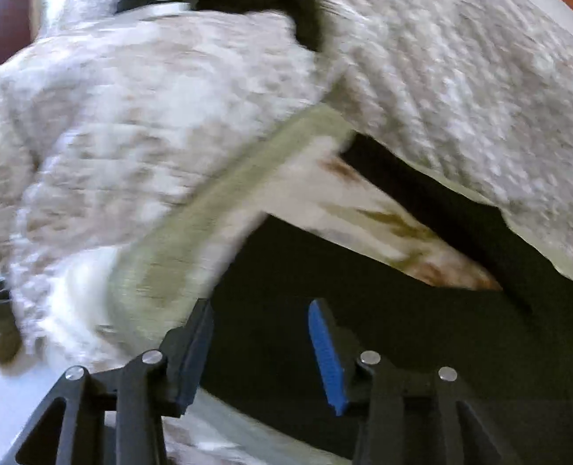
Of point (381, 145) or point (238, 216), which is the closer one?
point (238, 216)

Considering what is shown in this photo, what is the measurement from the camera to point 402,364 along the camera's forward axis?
0.181 meters

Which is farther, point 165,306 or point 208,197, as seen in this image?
point 208,197

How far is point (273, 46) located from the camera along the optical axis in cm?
30.5

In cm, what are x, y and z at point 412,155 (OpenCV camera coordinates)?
(24.5, -14.6, 46.6)

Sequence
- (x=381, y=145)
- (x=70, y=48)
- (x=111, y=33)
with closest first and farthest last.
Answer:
1. (x=70, y=48)
2. (x=111, y=33)
3. (x=381, y=145)

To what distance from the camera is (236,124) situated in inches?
10.73

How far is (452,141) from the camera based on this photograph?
0.424 metres

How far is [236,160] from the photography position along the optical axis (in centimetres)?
29.1

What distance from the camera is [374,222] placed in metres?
0.295

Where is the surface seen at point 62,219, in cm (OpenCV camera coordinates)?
(-21.1, -1.3, 19.2)

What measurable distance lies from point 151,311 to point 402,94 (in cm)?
50.2

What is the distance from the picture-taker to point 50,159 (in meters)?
0.169

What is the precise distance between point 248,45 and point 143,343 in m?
0.328

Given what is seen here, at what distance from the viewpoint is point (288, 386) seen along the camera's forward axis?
0.156 metres

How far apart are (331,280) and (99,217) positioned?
0.218 metres

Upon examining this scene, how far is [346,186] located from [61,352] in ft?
1.113

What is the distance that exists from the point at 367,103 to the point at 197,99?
1.148ft

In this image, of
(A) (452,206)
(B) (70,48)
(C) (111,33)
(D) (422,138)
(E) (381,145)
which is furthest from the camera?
(D) (422,138)

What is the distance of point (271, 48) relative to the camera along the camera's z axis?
30.2 centimetres

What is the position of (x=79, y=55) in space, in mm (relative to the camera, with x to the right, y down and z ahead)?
(-184, -166, 154)

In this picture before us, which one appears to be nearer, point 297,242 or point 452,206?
point 297,242

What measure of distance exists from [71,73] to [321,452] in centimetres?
35.5
